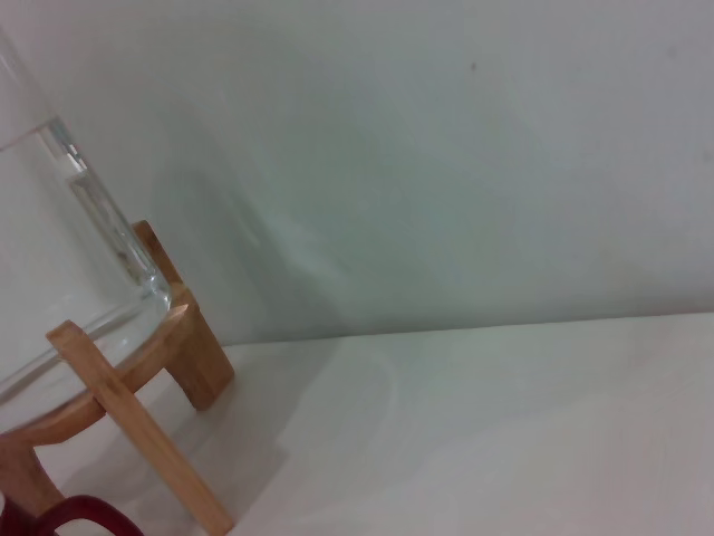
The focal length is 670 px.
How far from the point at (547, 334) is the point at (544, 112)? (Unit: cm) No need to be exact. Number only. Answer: 13
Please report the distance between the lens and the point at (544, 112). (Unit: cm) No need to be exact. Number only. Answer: 36
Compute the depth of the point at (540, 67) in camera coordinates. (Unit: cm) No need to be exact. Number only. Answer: 35
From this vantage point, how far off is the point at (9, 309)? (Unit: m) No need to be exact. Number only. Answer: 0.35
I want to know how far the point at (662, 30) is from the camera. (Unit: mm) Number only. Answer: 314
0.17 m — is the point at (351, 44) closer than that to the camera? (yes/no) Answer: no
